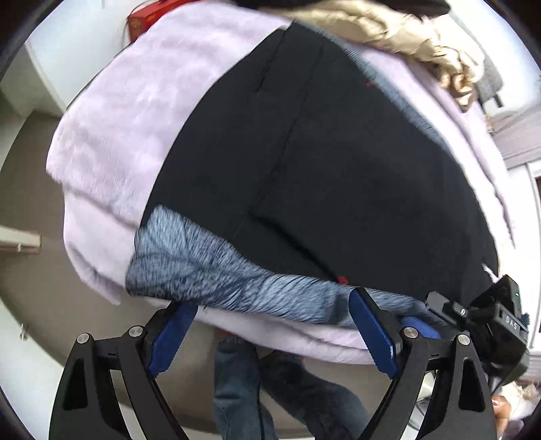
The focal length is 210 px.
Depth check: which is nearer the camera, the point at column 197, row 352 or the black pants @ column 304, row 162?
The black pants @ column 304, row 162
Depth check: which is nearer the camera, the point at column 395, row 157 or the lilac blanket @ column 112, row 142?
The lilac blanket @ column 112, row 142
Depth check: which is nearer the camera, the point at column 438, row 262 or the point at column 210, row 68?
The point at column 210, row 68
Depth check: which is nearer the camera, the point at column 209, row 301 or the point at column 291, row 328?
The point at column 209, row 301
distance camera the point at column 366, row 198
16.7 cm
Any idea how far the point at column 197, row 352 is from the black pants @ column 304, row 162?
78.8 cm
